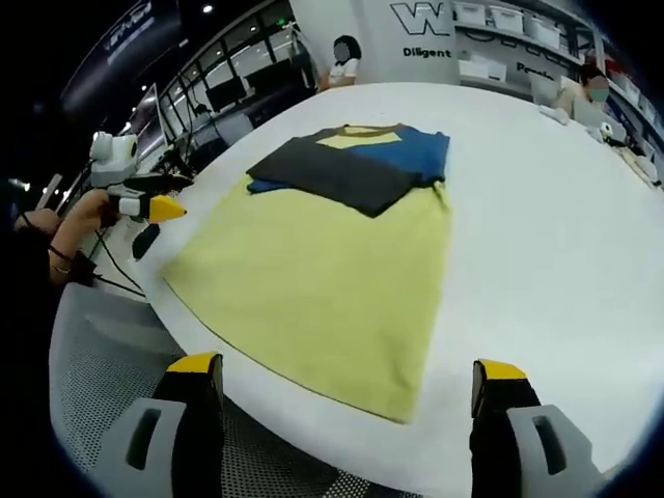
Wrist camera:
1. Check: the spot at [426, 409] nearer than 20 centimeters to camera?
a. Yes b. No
a
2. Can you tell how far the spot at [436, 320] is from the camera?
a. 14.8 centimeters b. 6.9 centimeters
a
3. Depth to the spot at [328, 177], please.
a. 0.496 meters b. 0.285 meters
b
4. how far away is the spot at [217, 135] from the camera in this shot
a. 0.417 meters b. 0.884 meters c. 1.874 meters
c
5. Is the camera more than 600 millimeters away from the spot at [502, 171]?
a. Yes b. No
b
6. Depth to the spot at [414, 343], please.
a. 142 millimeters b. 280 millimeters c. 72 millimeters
a
